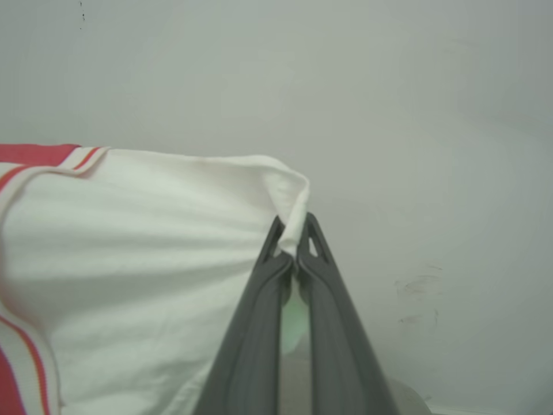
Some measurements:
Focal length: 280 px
Operator: Would the spot at pixel (x=324, y=64) be more than 70 centimetres from the camera in this shot?
Robot: no
Operator: Is the spot at pixel (x=124, y=86) more than 30 centimetres from where the picture was taken?
Robot: yes
Operator: How far into the scene is the spot at pixel (x=272, y=52), counting from the camera? No need to be exact. Say it as you would aloud.
Robot: forty-two centimetres
